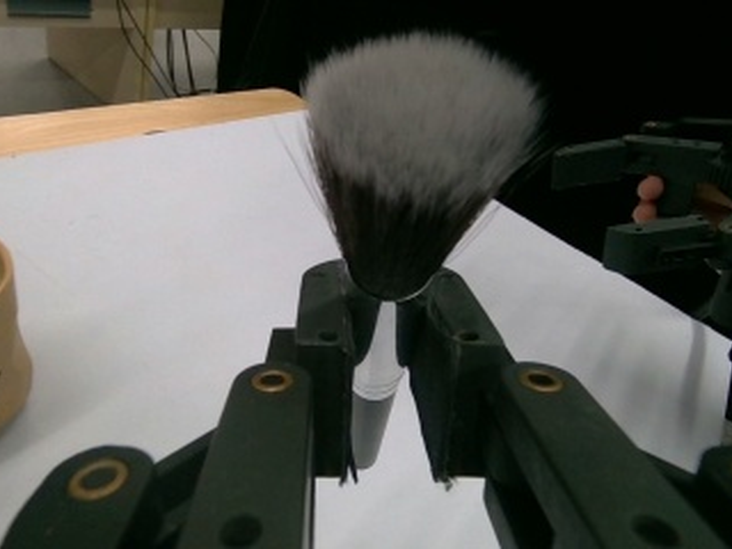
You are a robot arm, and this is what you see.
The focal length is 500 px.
Query: Tell me how far into the scene the makeup brush at (419, 147) sits, measured from the camera. [cm] Just the number.
Result: 6.9
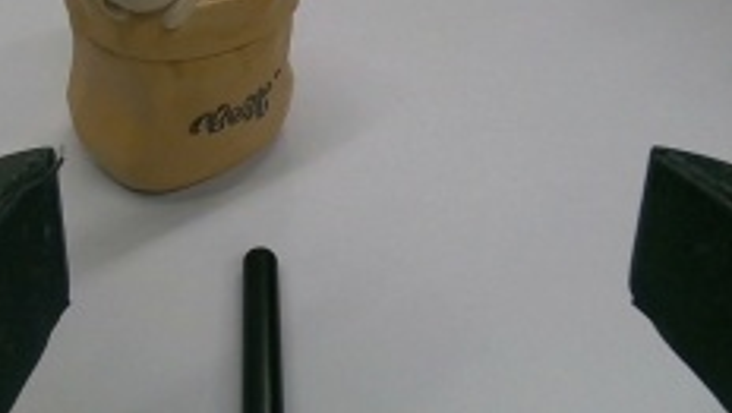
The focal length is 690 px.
Query: Tell me how far into the scene the holder at (184, 74) sits, measured from the camera. [cm] Just the number.
Result: 20.9
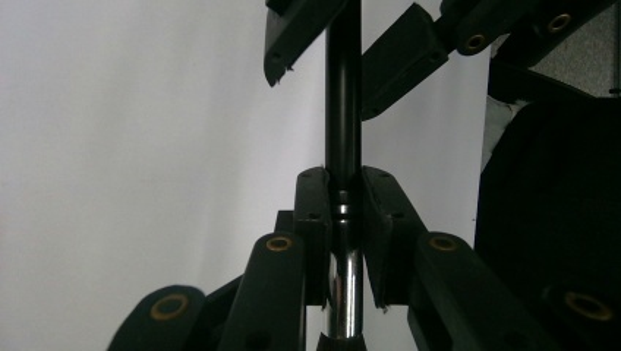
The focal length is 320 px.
Query: Tell me how far into the scene the black pen at (344, 110) sits, measured from the camera. [cm] Just the number.
Result: 8.8
